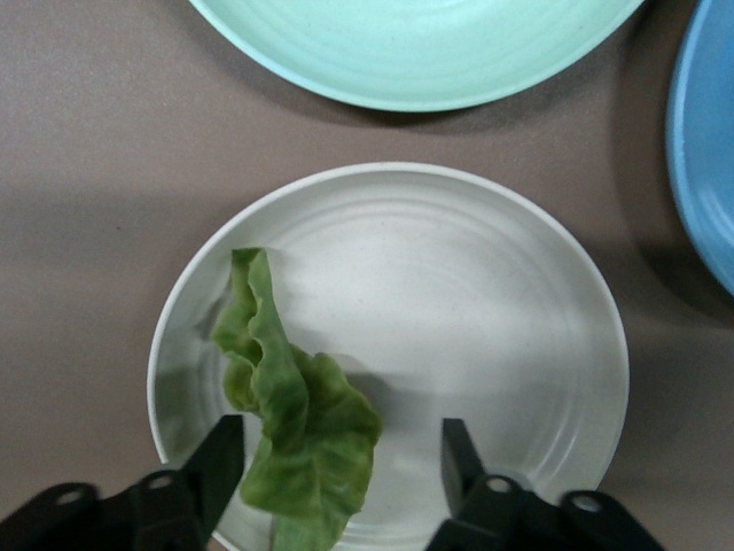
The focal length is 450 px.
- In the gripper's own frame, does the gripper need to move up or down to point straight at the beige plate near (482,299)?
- up
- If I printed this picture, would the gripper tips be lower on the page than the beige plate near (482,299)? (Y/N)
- Y
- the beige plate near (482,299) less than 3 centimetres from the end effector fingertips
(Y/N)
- N
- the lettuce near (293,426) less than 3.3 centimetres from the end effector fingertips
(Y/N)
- Y
